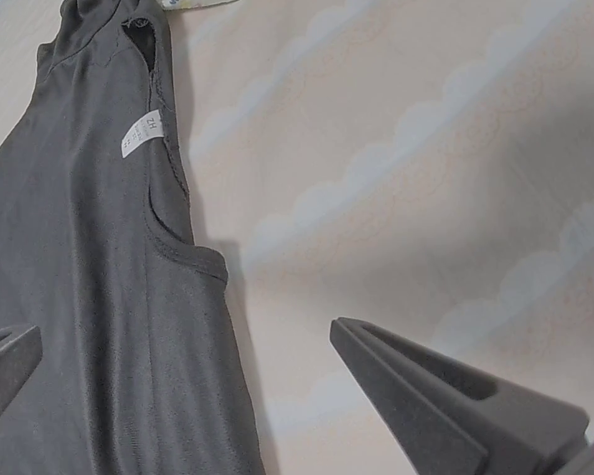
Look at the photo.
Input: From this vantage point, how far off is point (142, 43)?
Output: 7.6 inches
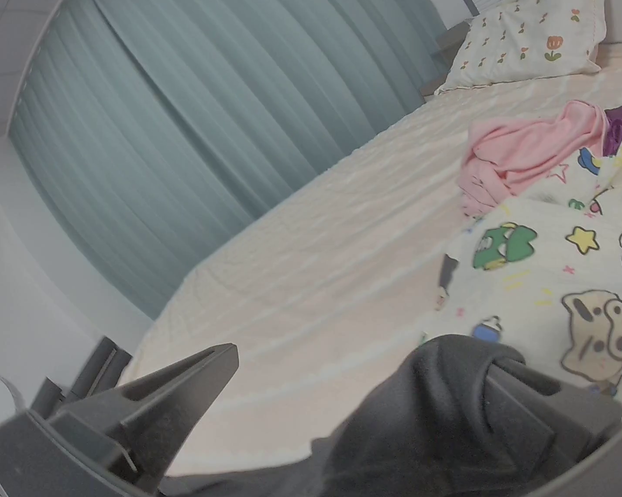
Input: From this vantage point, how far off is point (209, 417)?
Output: 10.8 inches
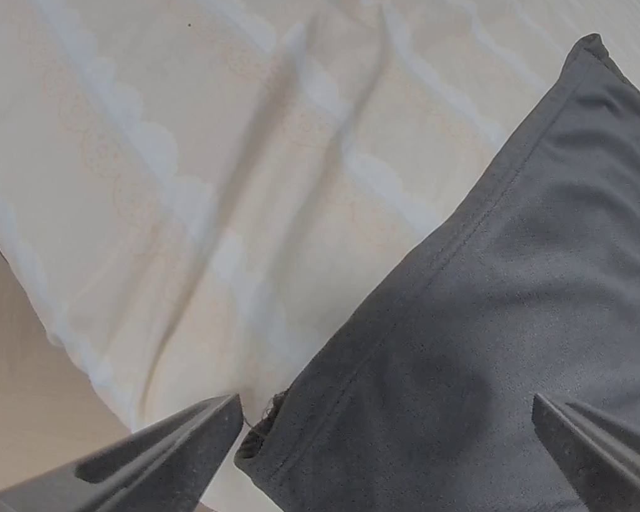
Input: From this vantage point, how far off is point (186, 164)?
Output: 4.9 inches
